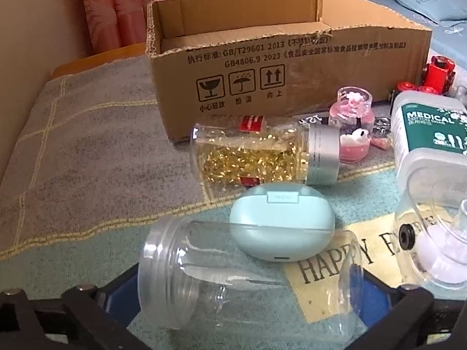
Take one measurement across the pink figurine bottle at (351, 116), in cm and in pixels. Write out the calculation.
Physical size: about 5.5 cm
Opposite edges: (349, 86), (356, 162)
Size in pixels = sqrt((356 - 349)^2 + (162 - 86)^2) = 76 px
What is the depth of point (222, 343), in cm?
15.0
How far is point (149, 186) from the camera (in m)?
0.232
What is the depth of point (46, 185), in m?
0.235
